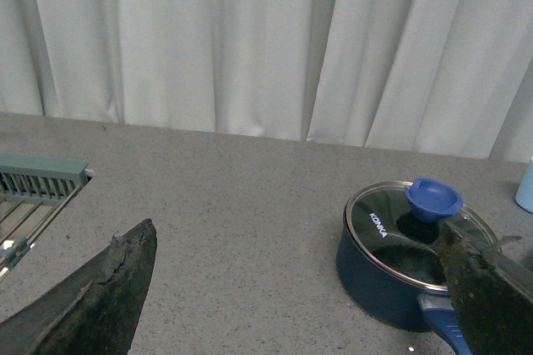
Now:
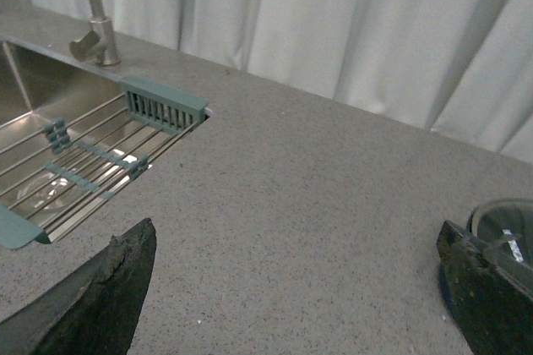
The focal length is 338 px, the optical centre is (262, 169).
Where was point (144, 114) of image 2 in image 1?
[15, 192]
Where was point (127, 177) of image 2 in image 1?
[5, 267]
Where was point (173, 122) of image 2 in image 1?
[53, 192]
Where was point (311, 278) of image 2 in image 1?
[225, 310]
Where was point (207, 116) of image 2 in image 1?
[89, 177]
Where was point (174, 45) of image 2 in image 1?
[38, 110]
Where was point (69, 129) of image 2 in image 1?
out of view
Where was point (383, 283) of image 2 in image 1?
[292, 291]
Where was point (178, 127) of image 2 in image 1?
[60, 196]
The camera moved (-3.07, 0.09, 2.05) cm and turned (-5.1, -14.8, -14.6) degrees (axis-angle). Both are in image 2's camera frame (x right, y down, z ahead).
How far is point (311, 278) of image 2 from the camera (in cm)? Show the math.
Same point in image 1: (225, 310)
Lens distortion: small
With the camera's turn undone = (225, 310) rotated by (5.1, 14.8, 14.6) degrees = (282, 273)
Parallax in x = 282 − 311 = -29 px
Pixels from centre = 282 − 262 = 20 px
Depth = (focal length × move right − pixels from centre × move ahead) / parallax = (338 × (-3.07) − 20 × 2.05) / (-29) = (-1037.66 − 41) / (-29) = -1078.66 / (-29) = 37.2 cm
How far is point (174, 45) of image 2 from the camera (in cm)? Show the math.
Same point in image 1: (38, 110)
Lens distortion: small
With the camera's turn undone = (38, 110) rotated by (5.1, 14.8, 14.6) degrees = (166, 48)
Parallax in x = 166 − 174 = -8 px, too small to triangulate
Depth ≈ 80.7 cm
